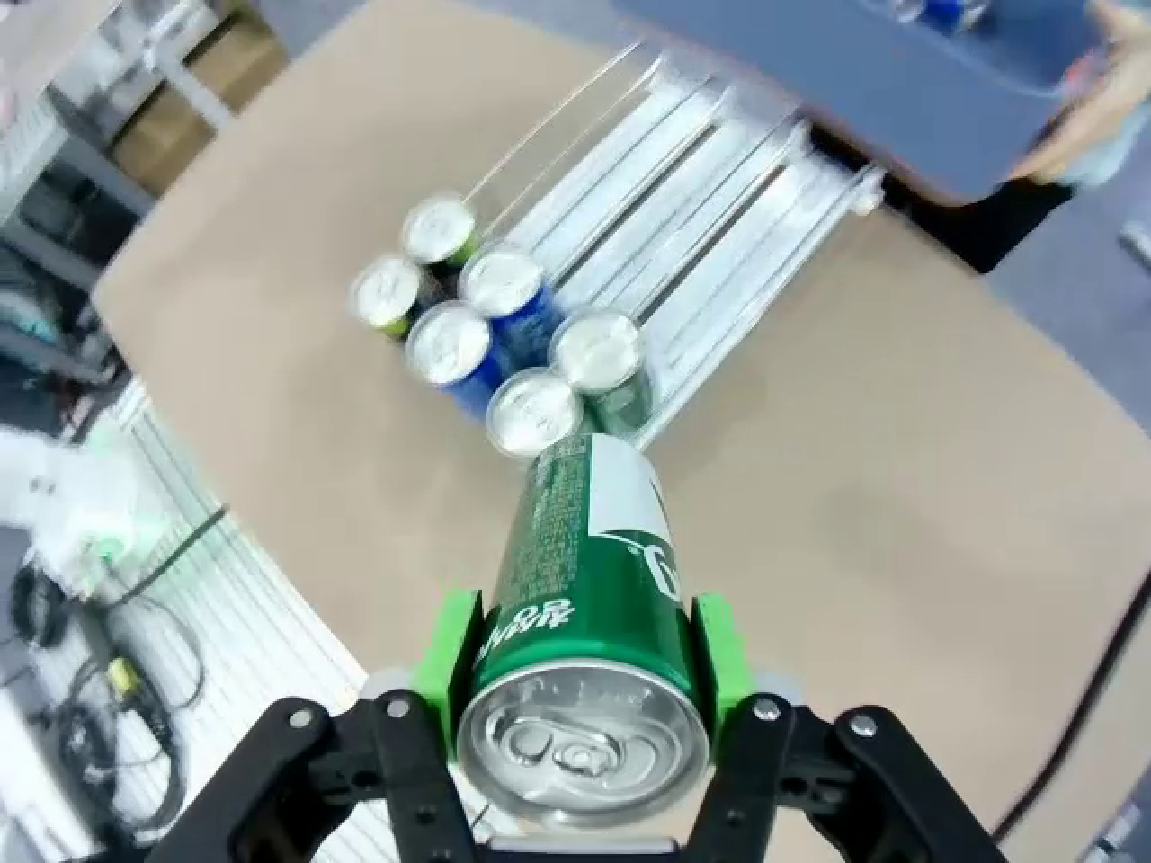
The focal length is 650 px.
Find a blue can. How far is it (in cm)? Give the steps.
Location: (506, 286)
Endpoints: (492, 325), (545, 279)
Size in the image = sqrt((545 - 492)^2 + (325 - 279)^2) = 70 px
Real size: about 4.3 cm
Depth = focal length * real size / size in the image = 650 * 4.3 / 70 = 39.9 cm
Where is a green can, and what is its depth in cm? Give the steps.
Location: (597, 346)
Endpoints: (580, 391), (642, 345)
Size in the image = sqrt((642 - 580)^2 + (391 - 345)^2) = 77 px
Real size: about 4.4 cm
Depth = focal length * real size / size in the image = 650 * 4.4 / 77 = 37.1 cm
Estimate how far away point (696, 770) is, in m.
0.109
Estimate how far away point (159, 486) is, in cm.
72.2
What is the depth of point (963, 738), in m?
0.398
